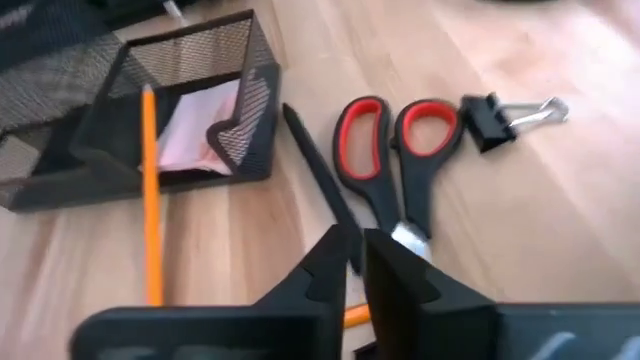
**How much more distant than pixel (457,275) is pixel (137,204)?**
Looks like 3 inches.

**Estimate the camera's range to pixel (476,55).**
Somewhere near 9 inches.

**At what distance from the camera does pixel (20,250) appear?**
Estimated at 9 inches.

**does pixel (304,312) sit further than 0.74 inches away from the lens
Reply YES or NO.**
YES

**How distant is pixel (457,275) from pixel (304,312)?**
Looks like 5 inches.

